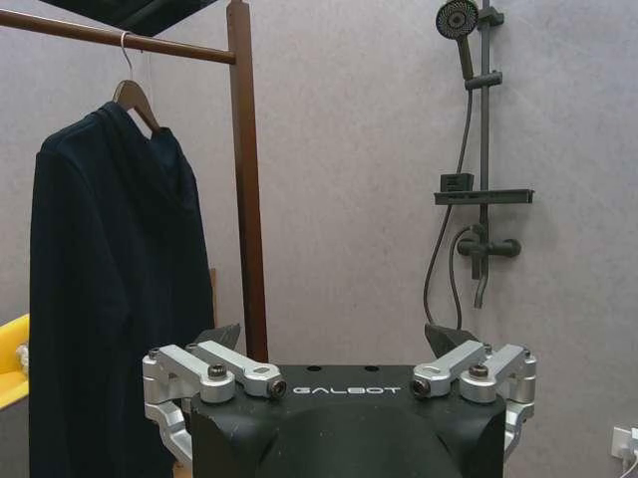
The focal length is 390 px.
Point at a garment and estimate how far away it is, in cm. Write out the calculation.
Position in the image: (121, 279)
Edges: (30, 290), (210, 290)
Size in the image = 210 − 30 = 180 px
True size ≈ 28.5 cm
Distance = focal length × true size / size in the image = 390 × 28.5 / 180 = 61.8 cm
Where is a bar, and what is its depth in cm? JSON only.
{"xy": [18, 20], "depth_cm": 59.2}
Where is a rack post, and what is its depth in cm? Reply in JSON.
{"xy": [253, 266], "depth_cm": 82.1}
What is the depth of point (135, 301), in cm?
60.6
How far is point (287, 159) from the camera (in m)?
1.82
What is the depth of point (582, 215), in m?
1.13
